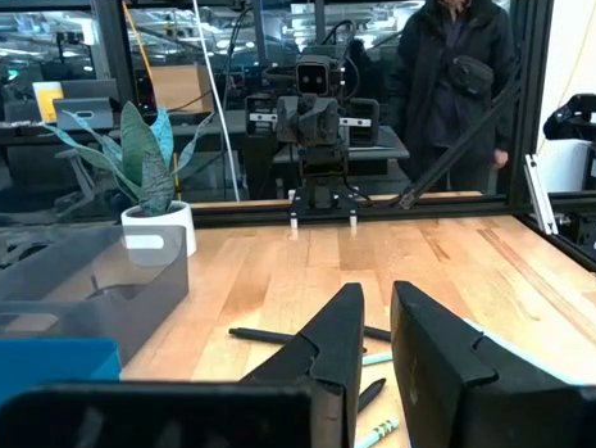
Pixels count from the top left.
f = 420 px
What's the range from the camera to the surface at <186, 111>, in cm? No need to be exact. Number only. 125
What's the camera depth reading for the surface at <12, 247>, in cm? No need to be exact. Number only. 310
quick q: the surface at <389, 279> farther from cam than the surface at <367, 420>? yes
please estimate depth for the surface at <112, 241>
[cm] No need to be exact. Number only. 56
Which is farther from the spot the photo was taken from, the surface at <114, 50> or the surface at <512, 290>? surface at <114, 50>
